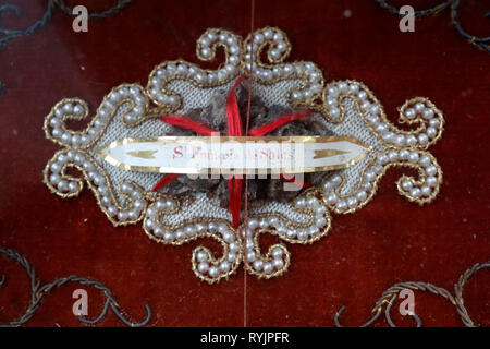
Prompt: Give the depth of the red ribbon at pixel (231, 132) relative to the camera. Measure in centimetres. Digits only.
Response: 14.7

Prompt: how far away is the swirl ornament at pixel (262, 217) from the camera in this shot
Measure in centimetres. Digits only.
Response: 15.5

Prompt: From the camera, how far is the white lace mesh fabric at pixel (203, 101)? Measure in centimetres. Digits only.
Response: 15.8

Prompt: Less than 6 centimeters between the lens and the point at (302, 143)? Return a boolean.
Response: false

